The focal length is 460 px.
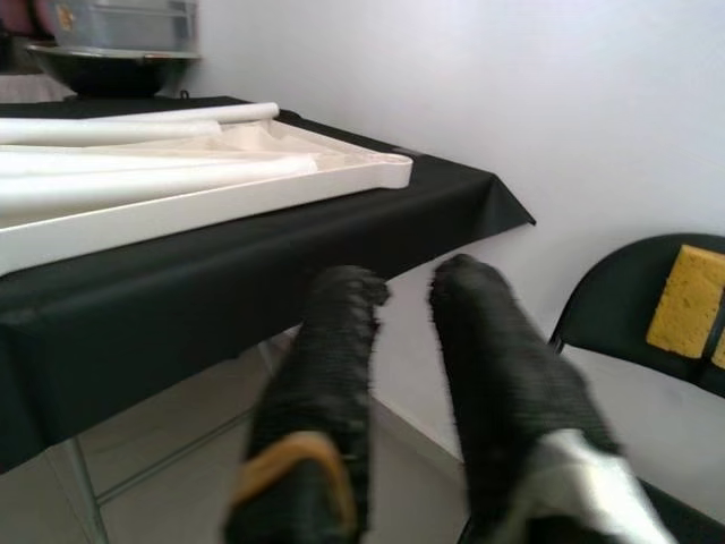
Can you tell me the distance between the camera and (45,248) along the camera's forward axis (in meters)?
0.352

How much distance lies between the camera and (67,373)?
0.331 metres

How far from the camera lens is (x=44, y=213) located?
0.363 meters

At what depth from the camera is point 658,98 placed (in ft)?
1.783

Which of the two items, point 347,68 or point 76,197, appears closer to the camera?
point 76,197

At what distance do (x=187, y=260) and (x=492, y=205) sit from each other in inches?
18.34

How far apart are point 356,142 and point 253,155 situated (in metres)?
0.301

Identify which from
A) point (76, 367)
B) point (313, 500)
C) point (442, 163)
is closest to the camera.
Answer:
point (313, 500)

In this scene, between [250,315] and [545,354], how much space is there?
0.385 metres

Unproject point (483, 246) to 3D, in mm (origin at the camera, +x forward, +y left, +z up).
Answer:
(758, -197, 36)

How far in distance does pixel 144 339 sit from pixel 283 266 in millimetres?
136

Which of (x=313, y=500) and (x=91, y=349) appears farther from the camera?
(x=91, y=349)

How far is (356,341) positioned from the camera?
0.070 m

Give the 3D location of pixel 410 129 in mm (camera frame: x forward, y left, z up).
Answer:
(789, -82, 237)

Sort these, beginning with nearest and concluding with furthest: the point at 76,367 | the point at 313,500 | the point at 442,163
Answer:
the point at 313,500 < the point at 76,367 < the point at 442,163

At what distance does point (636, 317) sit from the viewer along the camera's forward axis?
0.533 m

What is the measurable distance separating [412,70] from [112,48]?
69.5 cm

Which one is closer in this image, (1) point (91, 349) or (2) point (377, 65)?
(1) point (91, 349)

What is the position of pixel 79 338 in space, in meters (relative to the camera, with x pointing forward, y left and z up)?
(0.331, 0.203, -0.050)

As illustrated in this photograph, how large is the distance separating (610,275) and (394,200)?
27.4 centimetres

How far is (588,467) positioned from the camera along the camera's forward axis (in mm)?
66

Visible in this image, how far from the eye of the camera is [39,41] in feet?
3.896

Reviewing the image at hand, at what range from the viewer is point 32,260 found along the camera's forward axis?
34.9cm
